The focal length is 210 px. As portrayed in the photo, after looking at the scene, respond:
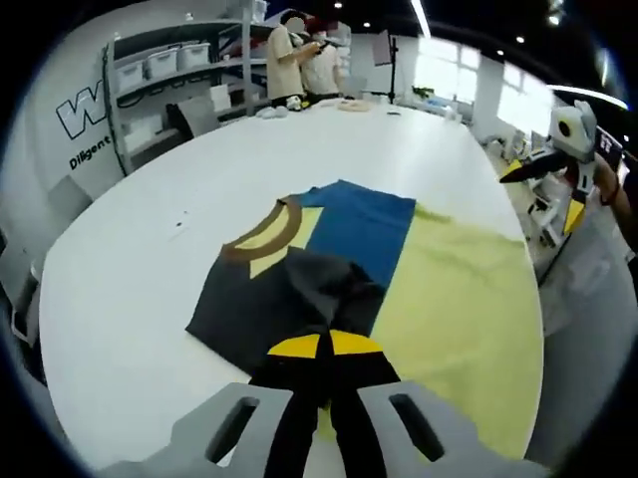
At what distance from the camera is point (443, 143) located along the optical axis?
67.5 centimetres

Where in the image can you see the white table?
(131,299)

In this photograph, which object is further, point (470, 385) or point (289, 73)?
point (289, 73)

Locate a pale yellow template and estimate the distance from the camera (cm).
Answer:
[453, 319], 18.8 cm

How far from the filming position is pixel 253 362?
15.4cm

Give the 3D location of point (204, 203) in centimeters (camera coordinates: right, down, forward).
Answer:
(-22.2, -6.6, 34.7)

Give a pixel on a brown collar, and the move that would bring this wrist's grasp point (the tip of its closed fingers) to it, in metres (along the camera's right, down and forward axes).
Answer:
(268, 235), offset (-0.071, -0.056, 0.154)

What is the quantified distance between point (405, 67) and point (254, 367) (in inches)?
233.66

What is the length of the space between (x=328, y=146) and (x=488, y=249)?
0.465 metres

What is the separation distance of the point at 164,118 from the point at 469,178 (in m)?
2.518

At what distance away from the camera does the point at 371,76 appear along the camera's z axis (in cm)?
365.6

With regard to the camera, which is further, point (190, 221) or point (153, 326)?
point (190, 221)

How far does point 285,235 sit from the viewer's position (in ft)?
0.913

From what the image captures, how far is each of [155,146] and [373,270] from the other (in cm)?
210.0

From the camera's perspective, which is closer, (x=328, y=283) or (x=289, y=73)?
(x=328, y=283)

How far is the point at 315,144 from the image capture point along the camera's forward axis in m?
0.559

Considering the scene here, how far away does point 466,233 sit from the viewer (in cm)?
28.9

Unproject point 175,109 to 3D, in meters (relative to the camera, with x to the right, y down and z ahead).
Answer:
(-1.213, -1.069, 1.167)

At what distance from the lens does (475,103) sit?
328.3 cm

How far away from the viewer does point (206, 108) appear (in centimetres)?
140.4
